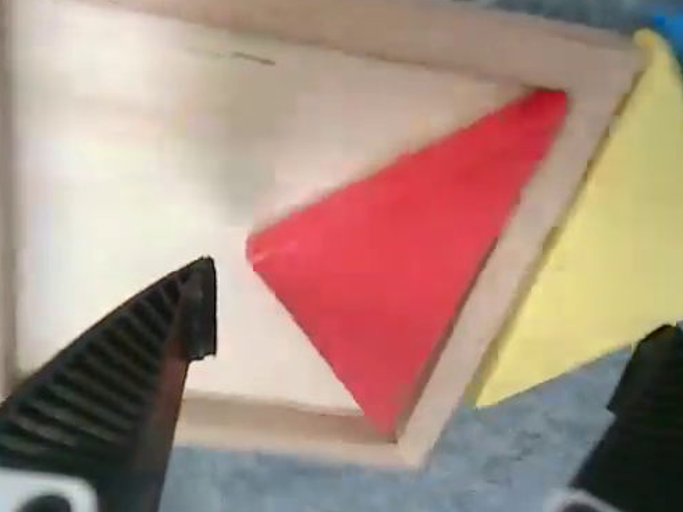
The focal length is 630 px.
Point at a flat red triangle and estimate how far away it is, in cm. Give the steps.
Pixel: (392, 265)
Endpoints: (311, 340), (539, 165)
Size in pixels = √((539 - 311)² + (340 - 165)²) = 287 px
True size ≈ 6.3 cm
Depth = focal length × true size / size in pixels = 630 × 6.3 / 287 = 13.8 cm
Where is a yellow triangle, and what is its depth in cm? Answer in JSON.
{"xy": [601, 252], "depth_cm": 13.4}
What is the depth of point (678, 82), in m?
0.114
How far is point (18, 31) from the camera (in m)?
0.112
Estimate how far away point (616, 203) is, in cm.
12.8
